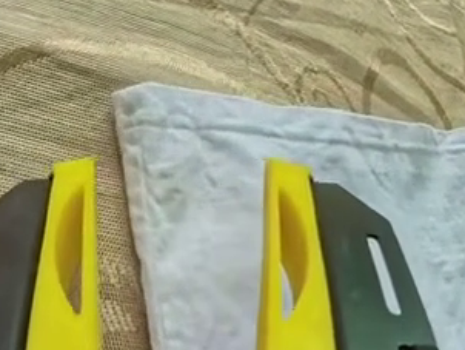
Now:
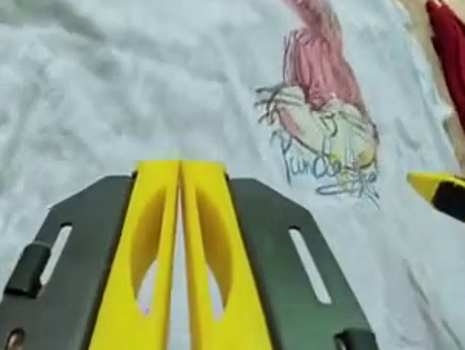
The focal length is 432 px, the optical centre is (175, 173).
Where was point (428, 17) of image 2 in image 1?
out of view
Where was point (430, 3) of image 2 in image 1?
out of view
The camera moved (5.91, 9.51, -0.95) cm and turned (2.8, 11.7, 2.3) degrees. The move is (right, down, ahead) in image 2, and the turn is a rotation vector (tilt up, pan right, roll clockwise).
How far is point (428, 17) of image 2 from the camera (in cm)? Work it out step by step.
Same point in image 1: out of view, so can't triangulate
Depth by eye ~ 77.5 cm
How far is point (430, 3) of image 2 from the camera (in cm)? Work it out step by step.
Same point in image 1: out of view, so can't triangulate
Depth by eye ~ 78.8 cm
